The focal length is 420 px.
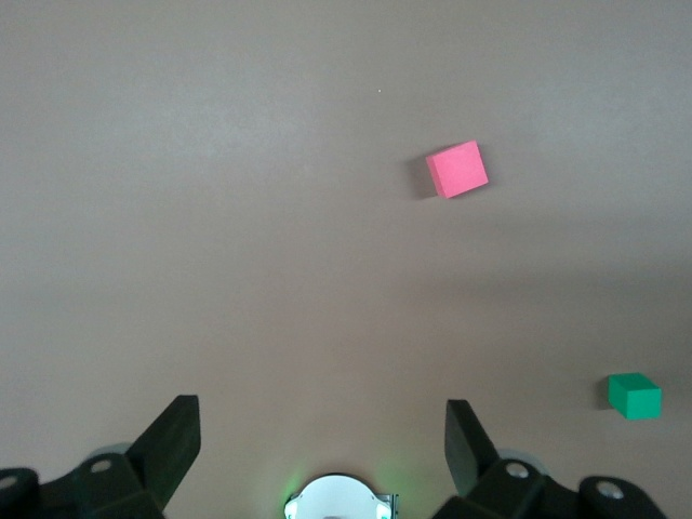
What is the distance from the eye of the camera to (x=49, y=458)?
0.752m

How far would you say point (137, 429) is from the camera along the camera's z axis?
2.398ft

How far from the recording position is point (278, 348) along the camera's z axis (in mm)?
685

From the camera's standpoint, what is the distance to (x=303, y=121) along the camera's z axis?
1.975ft

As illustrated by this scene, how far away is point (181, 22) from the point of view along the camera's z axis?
1.894 ft

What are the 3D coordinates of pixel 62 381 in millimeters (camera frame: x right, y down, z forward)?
(-494, 201, 714)

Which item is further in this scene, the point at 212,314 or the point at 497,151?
the point at 212,314

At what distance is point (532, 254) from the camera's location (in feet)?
2.079

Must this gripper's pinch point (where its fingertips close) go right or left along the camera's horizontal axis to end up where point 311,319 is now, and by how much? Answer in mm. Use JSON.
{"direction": "left", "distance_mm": 49}

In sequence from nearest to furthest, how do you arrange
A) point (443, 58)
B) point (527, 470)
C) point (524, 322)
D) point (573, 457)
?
point (527, 470)
point (443, 58)
point (524, 322)
point (573, 457)

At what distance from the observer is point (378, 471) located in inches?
28.83

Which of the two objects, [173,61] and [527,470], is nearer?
[527,470]

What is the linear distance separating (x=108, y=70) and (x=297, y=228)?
1.151ft

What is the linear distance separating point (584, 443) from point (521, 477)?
0.746 m

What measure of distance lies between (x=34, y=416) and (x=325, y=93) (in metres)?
0.744

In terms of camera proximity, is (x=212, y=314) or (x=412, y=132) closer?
(x=412, y=132)

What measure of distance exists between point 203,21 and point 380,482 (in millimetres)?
784

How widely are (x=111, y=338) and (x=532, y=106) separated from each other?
2.448 feet

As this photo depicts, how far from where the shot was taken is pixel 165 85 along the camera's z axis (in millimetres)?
598

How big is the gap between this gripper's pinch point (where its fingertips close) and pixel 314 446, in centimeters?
61.8

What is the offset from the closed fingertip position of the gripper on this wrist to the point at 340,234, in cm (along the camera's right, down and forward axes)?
(-0.4, -10.8, 47.4)

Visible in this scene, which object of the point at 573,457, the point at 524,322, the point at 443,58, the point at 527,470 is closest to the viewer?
the point at 527,470

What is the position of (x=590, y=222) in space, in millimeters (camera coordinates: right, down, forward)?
(359, -62, 619)

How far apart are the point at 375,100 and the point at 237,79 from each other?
199 millimetres

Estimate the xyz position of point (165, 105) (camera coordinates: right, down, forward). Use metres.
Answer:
(-0.266, -0.230, 0.603)

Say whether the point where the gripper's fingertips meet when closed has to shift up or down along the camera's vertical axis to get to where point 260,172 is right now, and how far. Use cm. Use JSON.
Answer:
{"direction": "up", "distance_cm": 19.8}

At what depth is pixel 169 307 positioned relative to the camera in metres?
0.676
